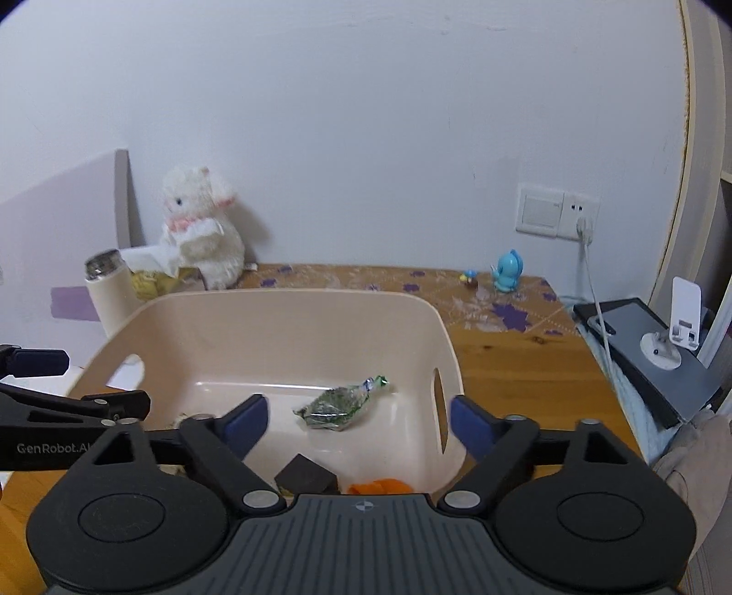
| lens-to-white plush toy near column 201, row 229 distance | 0.510 m |
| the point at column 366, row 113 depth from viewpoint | 0.496 m |
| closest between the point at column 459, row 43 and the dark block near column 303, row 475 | The dark block near column 303, row 475 |
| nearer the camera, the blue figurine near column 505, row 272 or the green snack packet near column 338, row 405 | The green snack packet |
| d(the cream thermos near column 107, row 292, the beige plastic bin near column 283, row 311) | 0.252 m |
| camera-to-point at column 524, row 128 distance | 0.473 m |
